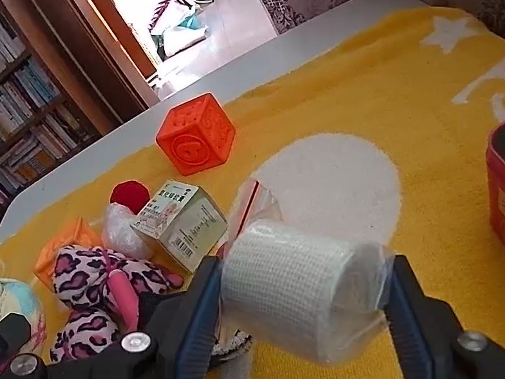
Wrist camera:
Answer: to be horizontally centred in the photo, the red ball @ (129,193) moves right.
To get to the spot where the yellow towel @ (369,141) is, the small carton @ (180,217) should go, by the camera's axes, 139 millimeters to the right, 56 millimeters up and 38 millimeters forward.
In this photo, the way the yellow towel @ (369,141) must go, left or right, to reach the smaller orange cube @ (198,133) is left.
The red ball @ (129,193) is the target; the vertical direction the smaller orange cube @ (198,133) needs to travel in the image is down.
